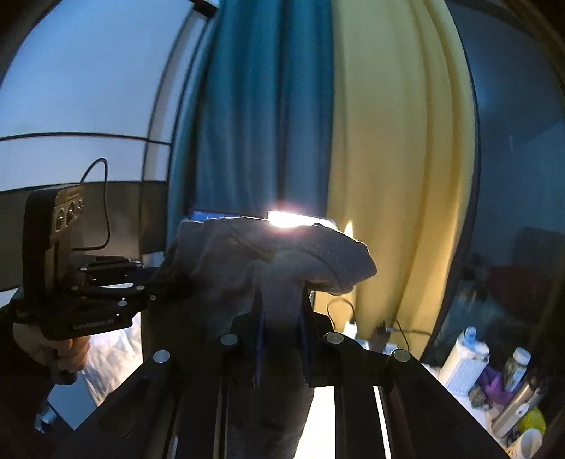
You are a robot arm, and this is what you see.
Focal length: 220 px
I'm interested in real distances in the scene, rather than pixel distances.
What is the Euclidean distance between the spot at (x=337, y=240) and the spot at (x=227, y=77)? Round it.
73 cm
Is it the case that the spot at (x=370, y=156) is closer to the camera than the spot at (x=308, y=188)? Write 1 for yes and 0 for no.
1
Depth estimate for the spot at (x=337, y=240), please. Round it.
12 cm
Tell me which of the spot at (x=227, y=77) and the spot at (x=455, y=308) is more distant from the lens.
The spot at (x=227, y=77)
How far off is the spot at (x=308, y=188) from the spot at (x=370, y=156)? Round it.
17 cm
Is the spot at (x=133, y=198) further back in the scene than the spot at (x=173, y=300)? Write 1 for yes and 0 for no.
1
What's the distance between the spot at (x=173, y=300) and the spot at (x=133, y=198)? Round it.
52 cm
